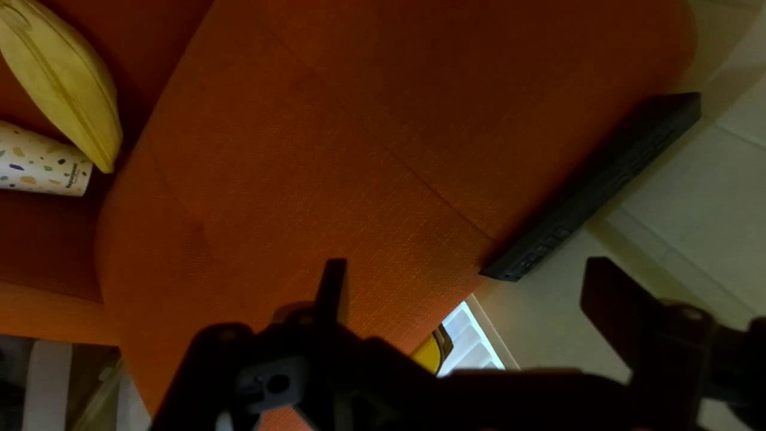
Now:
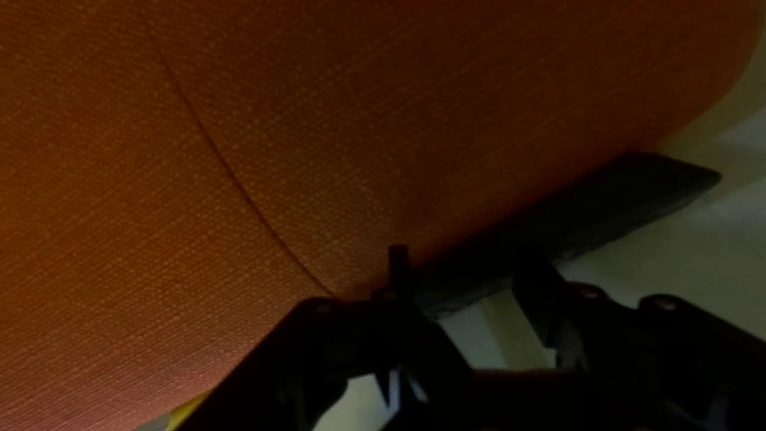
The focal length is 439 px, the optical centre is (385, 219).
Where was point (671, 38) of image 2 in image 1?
[642, 38]
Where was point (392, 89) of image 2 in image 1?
[501, 114]
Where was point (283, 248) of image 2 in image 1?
[464, 216]
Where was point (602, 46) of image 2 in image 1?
[605, 56]
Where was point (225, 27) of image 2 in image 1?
[406, 113]
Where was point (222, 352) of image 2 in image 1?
[440, 294]
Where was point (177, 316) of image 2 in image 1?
[413, 274]
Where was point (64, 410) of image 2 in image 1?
hidden
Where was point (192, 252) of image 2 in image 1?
[416, 233]
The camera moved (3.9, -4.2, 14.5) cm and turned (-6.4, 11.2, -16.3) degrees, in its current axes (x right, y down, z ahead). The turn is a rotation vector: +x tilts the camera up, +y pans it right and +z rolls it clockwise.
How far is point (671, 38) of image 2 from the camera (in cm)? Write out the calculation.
Match in image 1: (642, 38)
Lens distortion: small
Corrected for the turn = (642, 38) rotated by (6.4, -11.2, 16.3) degrees = (589, 65)
Disparity in x = 589 - 671 = -82 px
Pixels from centre = 589 - 385 = 204 px
Depth = (focal length * move right - pixels from centre * move ahead) / disparity = (439 * 3.9 - 204 * 14.5) / (-82) = (1712.1 - 2958) / (-82) = -1245.9 / (-82) = 15.2 cm
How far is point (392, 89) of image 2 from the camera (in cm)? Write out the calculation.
Match in image 1: (501, 114)
Lens distortion: small
Corrected for the turn = (501, 114) rotated by (6.4, -11.2, 16.3) degrees = (447, 91)
Disparity in x = 447 - 392 = 55 px
Pixels from centre = 447 - 385 = 62 px
Depth = (focal length * move right - pixels from centre * move ahead) / disparity = (439 * 3.9 - 62 * 14.5) / 55 = (1712.1 - 899) / 55 = 813.1 / 55 = 14.8 cm
